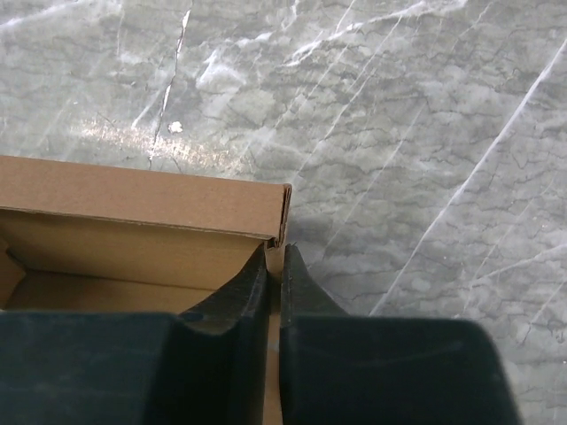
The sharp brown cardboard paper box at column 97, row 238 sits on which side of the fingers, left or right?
left
